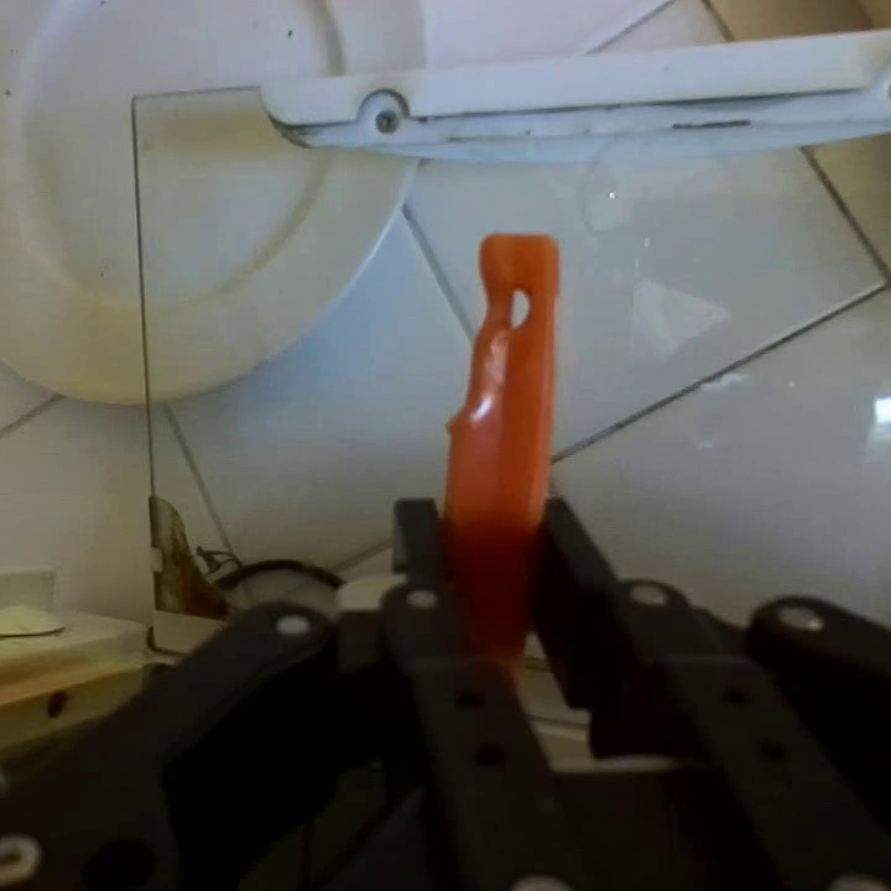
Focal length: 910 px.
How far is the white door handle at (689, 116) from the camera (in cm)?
21.7
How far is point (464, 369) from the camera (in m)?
0.301
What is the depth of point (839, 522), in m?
0.260
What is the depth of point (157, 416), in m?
0.343
